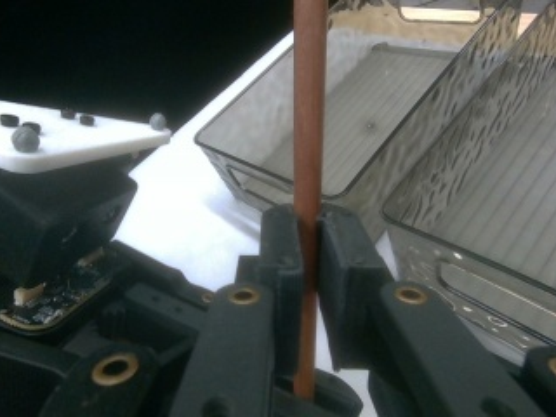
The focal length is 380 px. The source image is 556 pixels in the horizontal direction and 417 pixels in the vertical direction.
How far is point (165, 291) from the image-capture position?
0.494ft

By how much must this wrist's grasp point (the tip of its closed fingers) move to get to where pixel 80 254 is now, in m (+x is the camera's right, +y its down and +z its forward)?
(-0.078, 0.010, 0.022)

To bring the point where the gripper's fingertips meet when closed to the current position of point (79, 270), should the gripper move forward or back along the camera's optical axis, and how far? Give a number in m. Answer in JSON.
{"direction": "forward", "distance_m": 0.024}

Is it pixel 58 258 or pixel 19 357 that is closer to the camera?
pixel 19 357

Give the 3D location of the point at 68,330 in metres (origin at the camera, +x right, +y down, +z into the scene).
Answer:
(-0.067, 0.039, 0.119)

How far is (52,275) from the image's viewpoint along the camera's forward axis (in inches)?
4.91

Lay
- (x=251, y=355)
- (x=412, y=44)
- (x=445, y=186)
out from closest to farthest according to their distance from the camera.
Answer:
(x=251, y=355) → (x=445, y=186) → (x=412, y=44)

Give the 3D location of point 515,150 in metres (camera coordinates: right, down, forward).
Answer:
(0.180, -0.044, 0.289)

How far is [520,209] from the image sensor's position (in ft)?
0.848

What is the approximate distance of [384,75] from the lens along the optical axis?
1.322 feet

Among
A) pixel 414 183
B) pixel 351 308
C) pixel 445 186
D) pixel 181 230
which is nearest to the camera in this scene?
pixel 351 308

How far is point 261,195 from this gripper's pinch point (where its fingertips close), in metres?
0.196

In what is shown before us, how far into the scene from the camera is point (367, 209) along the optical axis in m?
0.245

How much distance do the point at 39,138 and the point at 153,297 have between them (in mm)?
70

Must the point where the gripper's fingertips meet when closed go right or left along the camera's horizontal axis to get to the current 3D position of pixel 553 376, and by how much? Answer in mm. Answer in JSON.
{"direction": "right", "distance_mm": 31}

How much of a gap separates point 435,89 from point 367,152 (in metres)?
0.095

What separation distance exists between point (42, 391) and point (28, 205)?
50 millimetres

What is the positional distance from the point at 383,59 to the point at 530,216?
0.246 meters

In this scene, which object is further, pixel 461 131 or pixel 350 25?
pixel 350 25

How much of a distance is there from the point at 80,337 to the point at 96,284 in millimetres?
19

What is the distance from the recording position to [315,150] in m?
0.095

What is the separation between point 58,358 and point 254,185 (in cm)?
21.5

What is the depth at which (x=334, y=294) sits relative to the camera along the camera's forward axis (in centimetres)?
7.8

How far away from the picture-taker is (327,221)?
0.297 ft

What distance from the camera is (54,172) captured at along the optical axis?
0.386ft

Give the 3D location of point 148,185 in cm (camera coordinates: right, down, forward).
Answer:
(-14.6, -2.6, 42.3)

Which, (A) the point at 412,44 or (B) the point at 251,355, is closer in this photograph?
(B) the point at 251,355
